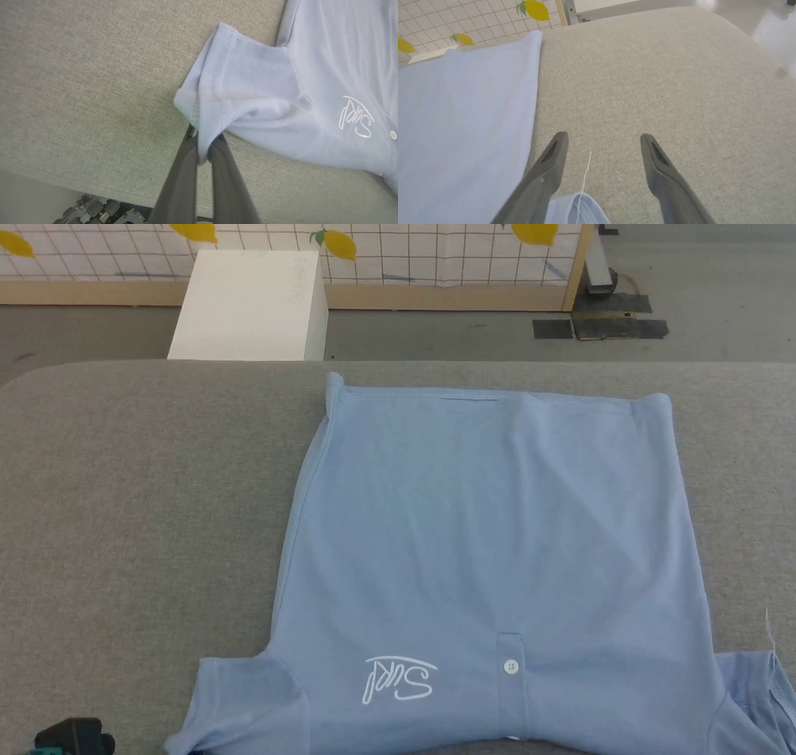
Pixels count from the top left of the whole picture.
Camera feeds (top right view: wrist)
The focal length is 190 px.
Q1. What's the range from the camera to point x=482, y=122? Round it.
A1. I'd say 0.22 m.

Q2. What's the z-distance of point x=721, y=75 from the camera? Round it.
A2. About 0.25 m from the camera.

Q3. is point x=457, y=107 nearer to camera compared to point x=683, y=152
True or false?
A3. false

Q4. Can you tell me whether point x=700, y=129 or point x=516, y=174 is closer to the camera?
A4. I'd say point x=516, y=174.

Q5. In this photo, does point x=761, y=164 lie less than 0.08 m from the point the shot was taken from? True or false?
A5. false

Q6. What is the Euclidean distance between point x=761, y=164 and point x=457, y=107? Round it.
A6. Somewhere around 0.35 m.

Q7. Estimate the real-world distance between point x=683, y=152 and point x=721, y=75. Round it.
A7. Looks like 0.13 m.

